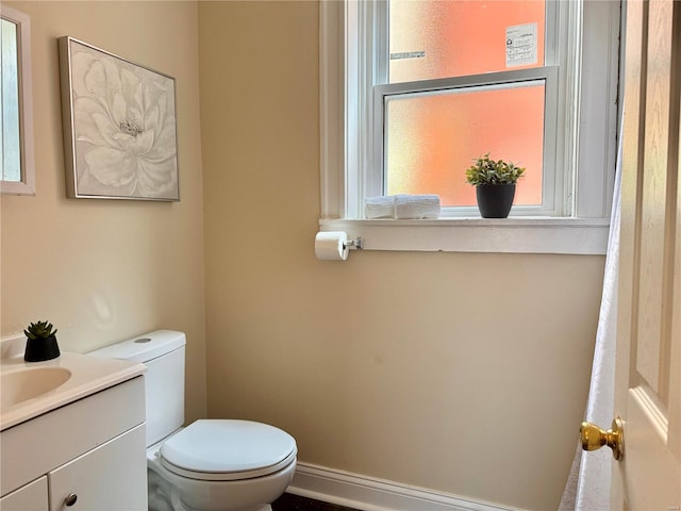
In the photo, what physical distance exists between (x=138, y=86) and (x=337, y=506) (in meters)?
1.80

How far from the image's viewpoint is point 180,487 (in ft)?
4.83

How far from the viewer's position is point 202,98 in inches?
82.0

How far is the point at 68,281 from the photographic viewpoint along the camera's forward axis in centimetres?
153

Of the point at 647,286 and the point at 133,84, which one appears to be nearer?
the point at 647,286

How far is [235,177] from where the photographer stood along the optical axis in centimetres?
204

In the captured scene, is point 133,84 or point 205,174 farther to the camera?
point 205,174

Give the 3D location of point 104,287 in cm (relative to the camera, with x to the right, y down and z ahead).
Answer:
(-83, 11, 166)

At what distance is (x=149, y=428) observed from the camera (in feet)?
5.44

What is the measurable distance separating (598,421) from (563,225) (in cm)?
60

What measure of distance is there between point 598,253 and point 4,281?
5.89ft

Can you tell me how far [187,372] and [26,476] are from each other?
1.07 metres

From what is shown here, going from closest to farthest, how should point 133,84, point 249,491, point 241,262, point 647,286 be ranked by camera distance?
point 647,286 < point 249,491 < point 133,84 < point 241,262

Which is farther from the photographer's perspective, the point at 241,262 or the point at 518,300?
the point at 241,262

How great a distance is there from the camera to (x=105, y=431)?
1.16 m

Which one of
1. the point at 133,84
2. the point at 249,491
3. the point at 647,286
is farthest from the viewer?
the point at 133,84

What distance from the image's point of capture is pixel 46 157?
1.44 metres

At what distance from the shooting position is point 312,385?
1.97m

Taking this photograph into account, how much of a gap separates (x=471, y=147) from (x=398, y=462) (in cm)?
126

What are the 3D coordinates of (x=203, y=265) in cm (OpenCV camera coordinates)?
(-62, 5, 214)

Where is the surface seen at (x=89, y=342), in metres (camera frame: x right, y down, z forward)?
(-0.85, 0.29, 1.61)

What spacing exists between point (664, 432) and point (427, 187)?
4.77 ft

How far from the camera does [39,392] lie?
1268mm
